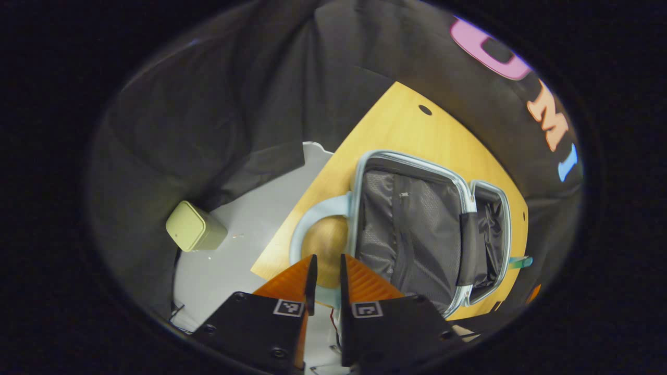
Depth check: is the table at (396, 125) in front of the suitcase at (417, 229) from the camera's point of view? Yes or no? no
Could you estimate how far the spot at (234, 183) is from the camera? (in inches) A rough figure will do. The spot at (234, 183) appears at a camera distance of 27 inches.
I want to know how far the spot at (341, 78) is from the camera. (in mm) The range from the camera to the spot at (341, 78) is 537 millimeters.
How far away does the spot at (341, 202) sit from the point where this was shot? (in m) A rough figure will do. The depth of the spot at (341, 202) is 0.19 meters.
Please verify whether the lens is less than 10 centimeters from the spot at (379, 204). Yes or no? no
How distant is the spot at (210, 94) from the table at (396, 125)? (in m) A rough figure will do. The real-world distance between the table at (396, 125) and the spot at (210, 94) is approximately 0.46 meters.
